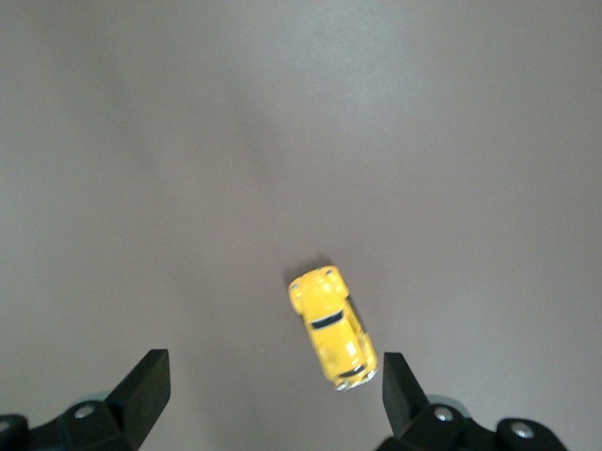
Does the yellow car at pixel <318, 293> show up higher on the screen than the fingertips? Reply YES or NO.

YES

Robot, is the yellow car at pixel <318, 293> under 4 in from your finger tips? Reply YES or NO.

NO

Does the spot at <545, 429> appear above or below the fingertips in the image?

below

